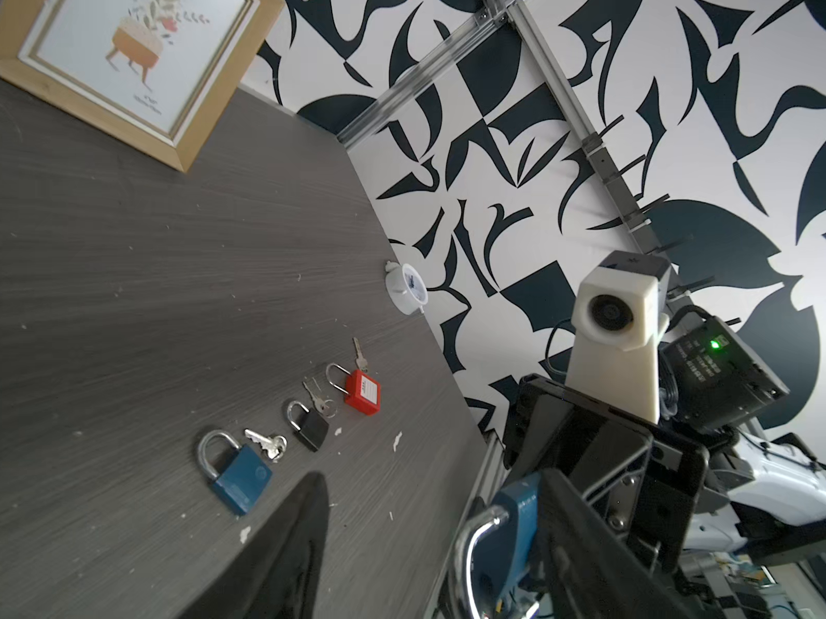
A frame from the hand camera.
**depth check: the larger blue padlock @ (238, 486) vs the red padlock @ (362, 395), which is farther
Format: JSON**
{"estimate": "red padlock"}

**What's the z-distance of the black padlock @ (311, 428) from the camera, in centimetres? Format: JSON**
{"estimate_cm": 35.5}

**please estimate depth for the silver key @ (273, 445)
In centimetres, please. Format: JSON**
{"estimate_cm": 31.9}

